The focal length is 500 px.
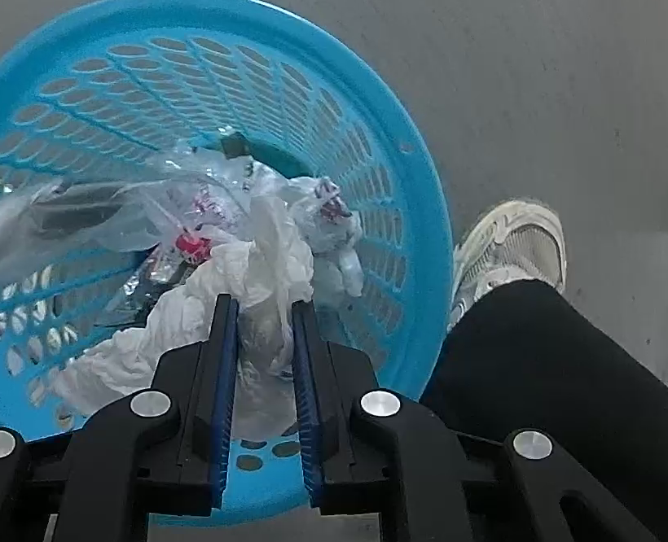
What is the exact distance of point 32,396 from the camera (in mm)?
248

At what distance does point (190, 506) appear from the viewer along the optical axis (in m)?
0.07

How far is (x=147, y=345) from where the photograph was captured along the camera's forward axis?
0.423 ft

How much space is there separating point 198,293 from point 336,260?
17.4cm

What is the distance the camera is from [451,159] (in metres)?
0.45

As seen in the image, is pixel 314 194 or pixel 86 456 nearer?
pixel 86 456

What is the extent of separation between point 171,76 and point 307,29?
0.12m

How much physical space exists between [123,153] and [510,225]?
324mm

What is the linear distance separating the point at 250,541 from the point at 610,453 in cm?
44.6

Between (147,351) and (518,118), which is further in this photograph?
(518,118)

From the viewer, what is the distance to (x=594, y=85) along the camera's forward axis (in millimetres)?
443

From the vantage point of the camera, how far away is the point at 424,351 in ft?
0.73

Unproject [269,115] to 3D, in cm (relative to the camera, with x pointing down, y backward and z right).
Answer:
(-11.0, -34.1, -4.5)

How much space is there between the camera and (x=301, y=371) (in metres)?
0.10

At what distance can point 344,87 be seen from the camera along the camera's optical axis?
209mm

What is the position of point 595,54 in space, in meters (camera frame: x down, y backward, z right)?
(-0.210, -0.439, 0.283)

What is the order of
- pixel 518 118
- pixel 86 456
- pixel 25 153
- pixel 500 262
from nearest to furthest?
pixel 86 456 < pixel 25 153 < pixel 500 262 < pixel 518 118

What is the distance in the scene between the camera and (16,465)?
2.38 inches

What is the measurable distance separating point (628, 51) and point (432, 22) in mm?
230

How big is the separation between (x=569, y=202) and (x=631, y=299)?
0.445 feet

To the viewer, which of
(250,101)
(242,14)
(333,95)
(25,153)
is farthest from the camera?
(250,101)

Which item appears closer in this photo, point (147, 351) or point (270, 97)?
point (147, 351)

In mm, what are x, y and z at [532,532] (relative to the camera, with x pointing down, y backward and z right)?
(37, -59, 28)
